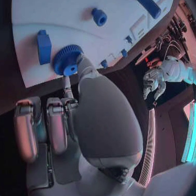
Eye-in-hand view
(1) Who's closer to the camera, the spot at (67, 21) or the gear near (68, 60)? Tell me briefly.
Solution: Closer: the spot at (67, 21)
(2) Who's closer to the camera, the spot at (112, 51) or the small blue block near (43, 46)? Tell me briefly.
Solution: Closer: the small blue block near (43, 46)
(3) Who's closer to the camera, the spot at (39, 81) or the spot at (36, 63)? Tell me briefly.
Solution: Closer: the spot at (36, 63)
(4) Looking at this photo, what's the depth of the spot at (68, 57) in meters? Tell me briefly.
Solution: Somewhere near 0.098 m.
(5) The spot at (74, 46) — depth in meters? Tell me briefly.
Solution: Looks like 0.093 m.
